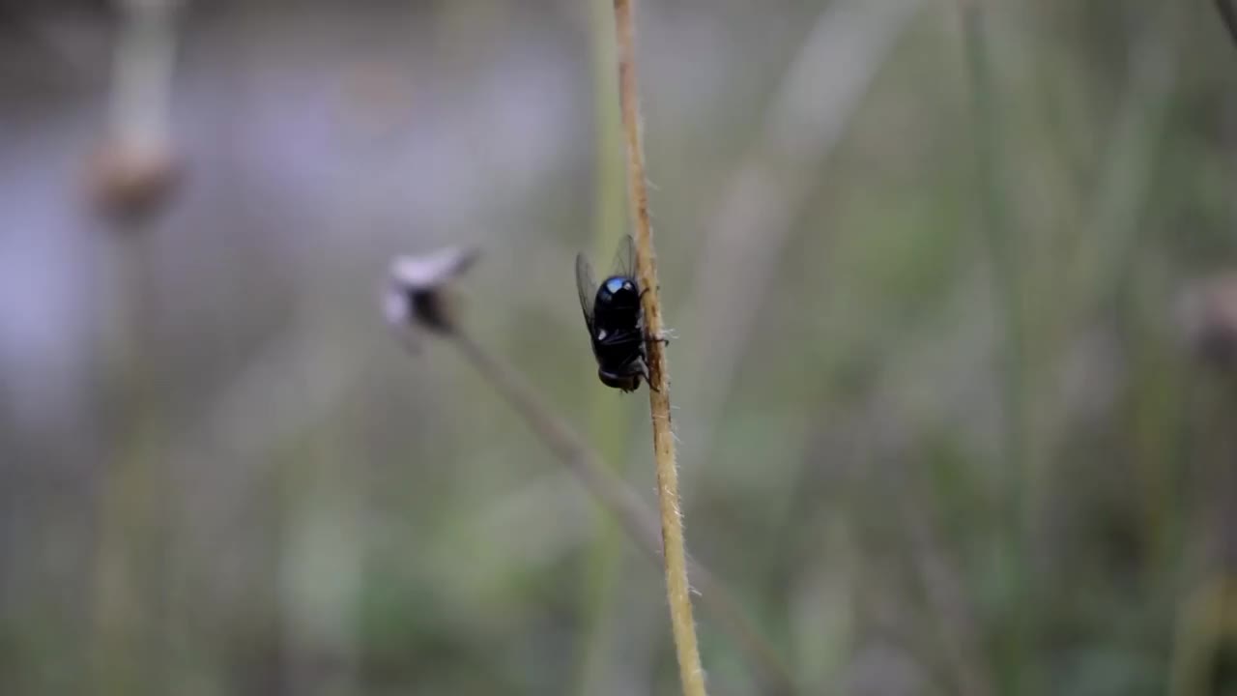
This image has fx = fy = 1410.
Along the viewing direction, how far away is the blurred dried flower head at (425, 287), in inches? The distance between the lens and the blurred dried flower head at (425, 287) is 3.4 in.
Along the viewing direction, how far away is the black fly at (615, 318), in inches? The distance between the lens and the black fly at (615, 318) is 3.5 in.
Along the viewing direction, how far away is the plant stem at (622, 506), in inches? The distance between the lens and the plant stem at (622, 506) is 3.7 in.
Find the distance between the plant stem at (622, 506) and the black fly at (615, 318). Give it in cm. The segment joining the plant stem at (622, 506) and the black fly at (615, 318) has a length of 1.3 cm.
